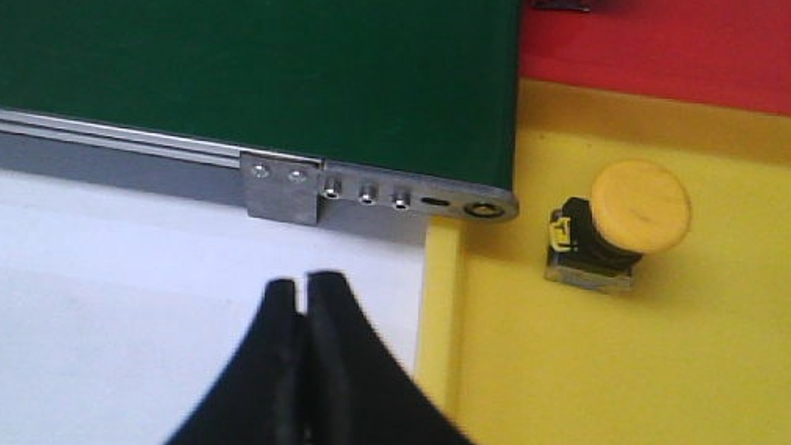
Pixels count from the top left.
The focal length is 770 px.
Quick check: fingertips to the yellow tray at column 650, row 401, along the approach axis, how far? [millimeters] 175
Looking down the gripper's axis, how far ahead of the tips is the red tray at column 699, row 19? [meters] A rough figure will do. 0.32
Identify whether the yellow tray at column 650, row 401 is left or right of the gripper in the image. right
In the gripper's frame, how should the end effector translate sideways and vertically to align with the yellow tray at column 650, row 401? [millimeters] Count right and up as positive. +147, -157
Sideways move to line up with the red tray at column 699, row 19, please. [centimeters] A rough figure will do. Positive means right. +21
